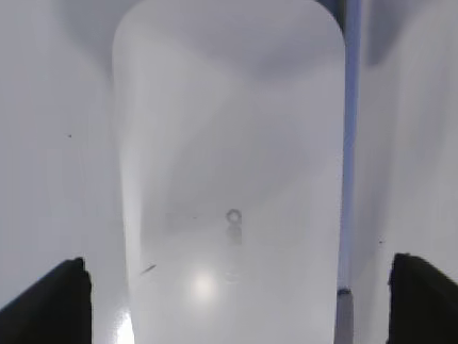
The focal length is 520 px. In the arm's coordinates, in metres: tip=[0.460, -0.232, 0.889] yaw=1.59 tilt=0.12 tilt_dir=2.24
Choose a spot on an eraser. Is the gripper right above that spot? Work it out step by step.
Eraser: pixel (229, 201)
Where the gripper would land: (228, 239)
Error right in the picture ≈ 0.000 m
Error up in the picture ≈ 0.011 m
Picture right, in the arm's axes = (cos(yaw), sin(yaw)) = (cos(1.59), sin(1.59)) = (-0.019, 1.000)
Picture up, in the arm's axes = (-sin(yaw), cos(yaw)) = (-1.000, -0.019)
Move = error right · picture right + error up · picture up = 0.000 · (-0.019, 1.000) + 0.011 · (-1.000, -0.019) = (-0.011, 0.000) m
New position = tip + move = (0.460, -0.232) + (-0.011, 0.000) = (0.449, -0.232) m
Length of the move = √((-0.011)² + 0.000²) = 0.011 m
Lined up (within 0.02 m)? 0.011 < 0.02, so yes
